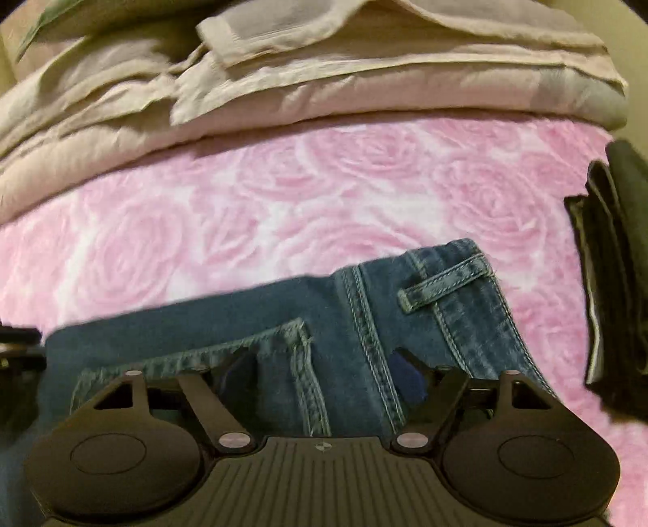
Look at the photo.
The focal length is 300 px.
**Judging from the image, how far is the surface at 216,426 from the surface at 162,517?**
3.0 centimeters

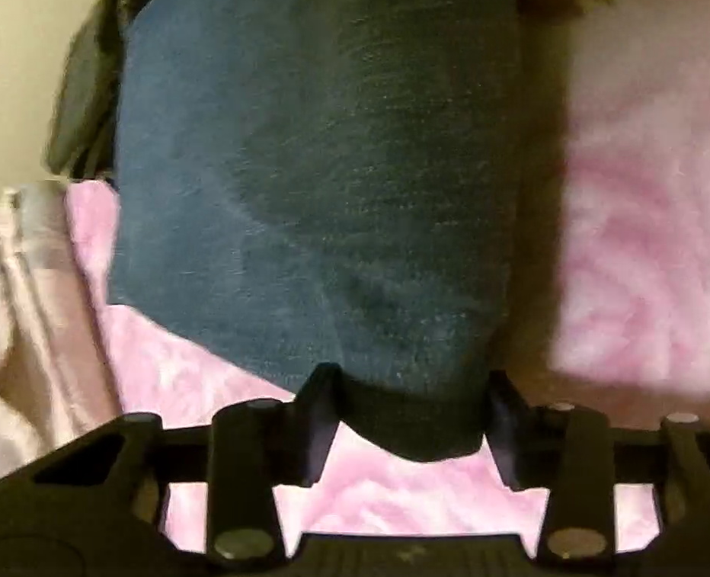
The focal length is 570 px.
**Judging from the image, how far is the surface at 474,239 from the surface at 427,370?**
3.2 centimeters

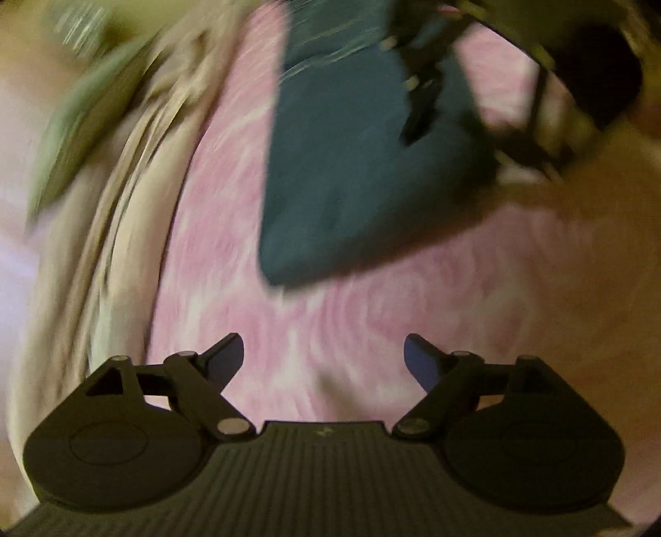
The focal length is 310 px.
**Judging from the image, how far is the surface at 268,178 from the surface at 125,292?**
25.0 centimeters

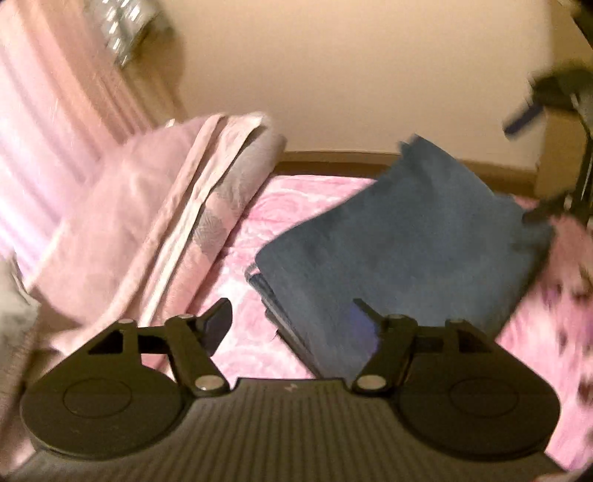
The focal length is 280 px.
**Judging from the image, how far is the surface at 317,199 from the surface at 74,207?**
54.8 centimeters

